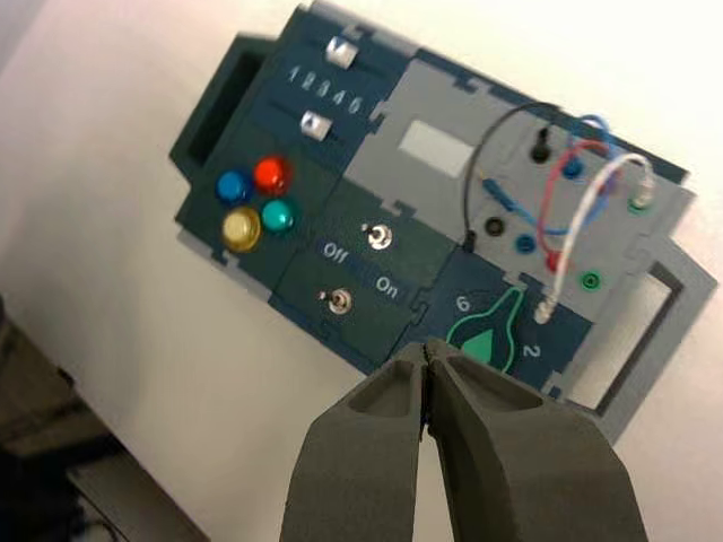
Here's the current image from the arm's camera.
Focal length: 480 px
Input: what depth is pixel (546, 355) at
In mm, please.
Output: Pixel (546, 355) sits about 292 mm away.
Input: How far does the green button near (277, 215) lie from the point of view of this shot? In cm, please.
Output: I'd say 35.6 cm.
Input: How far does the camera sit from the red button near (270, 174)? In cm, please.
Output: That's 36.2 cm.
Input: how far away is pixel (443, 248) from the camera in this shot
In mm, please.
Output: Somewhere near 321 mm.
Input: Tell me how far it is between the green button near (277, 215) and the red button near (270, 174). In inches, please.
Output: 1.3 in
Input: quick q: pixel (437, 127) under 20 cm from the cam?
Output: nope
